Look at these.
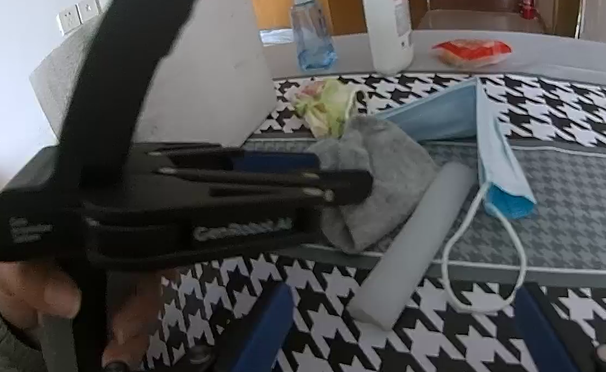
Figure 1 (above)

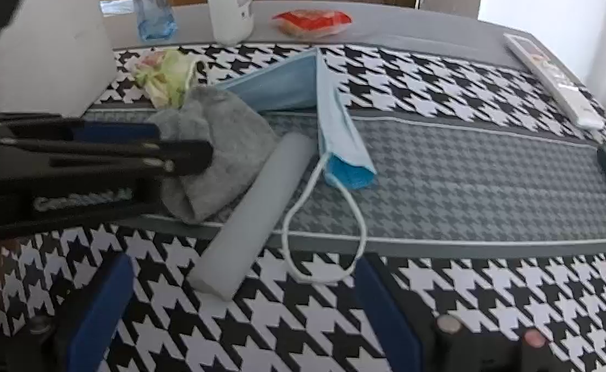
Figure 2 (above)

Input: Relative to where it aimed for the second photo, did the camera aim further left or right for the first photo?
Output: Left
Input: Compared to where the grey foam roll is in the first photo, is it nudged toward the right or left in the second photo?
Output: Left
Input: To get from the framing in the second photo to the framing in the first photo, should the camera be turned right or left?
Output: Left
